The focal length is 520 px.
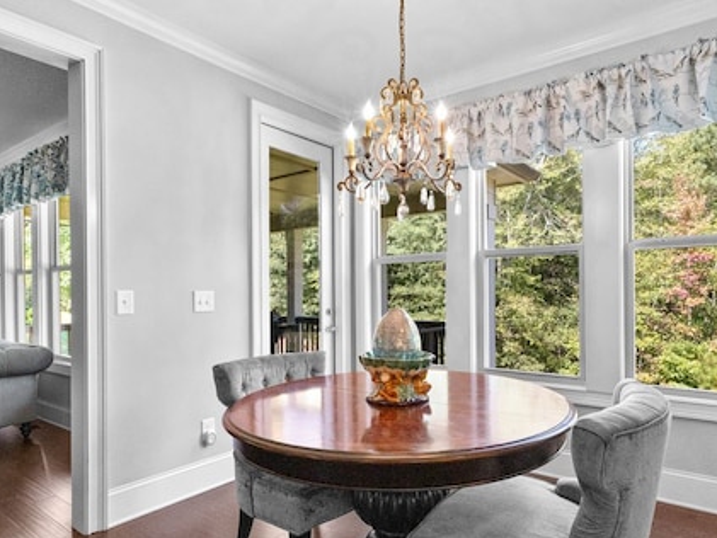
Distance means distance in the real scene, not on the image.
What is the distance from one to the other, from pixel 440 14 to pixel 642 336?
2.11 meters

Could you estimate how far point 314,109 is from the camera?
4.03m

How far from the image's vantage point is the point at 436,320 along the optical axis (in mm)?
3822

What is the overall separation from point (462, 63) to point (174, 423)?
2.82 metres

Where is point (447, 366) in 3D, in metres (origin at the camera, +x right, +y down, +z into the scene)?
(0.64, 0.70, 3.65)

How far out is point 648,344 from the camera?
286 centimetres

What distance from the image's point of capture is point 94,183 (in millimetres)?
2686

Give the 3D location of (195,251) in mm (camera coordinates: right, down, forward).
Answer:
(-951, -99, 3147)

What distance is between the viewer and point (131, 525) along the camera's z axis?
8.73 ft

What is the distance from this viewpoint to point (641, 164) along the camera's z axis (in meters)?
2.93

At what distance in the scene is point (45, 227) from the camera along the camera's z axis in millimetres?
5190

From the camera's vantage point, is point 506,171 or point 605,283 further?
point 506,171

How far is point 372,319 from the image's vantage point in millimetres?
4158

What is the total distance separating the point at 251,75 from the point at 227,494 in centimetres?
262

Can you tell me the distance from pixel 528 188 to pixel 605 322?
103cm

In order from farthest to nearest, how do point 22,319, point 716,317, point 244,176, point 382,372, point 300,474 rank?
1. point 22,319
2. point 244,176
3. point 716,317
4. point 382,372
5. point 300,474

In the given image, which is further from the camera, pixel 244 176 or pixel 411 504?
pixel 244 176

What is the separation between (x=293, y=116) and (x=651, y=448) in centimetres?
324

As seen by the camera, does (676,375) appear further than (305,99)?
No

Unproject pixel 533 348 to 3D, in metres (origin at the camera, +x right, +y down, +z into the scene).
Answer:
(1.16, 0.52, 3.33)

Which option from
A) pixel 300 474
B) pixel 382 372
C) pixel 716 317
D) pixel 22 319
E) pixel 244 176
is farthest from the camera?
pixel 22 319

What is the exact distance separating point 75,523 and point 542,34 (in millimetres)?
3605

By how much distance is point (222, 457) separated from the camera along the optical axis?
3.25m
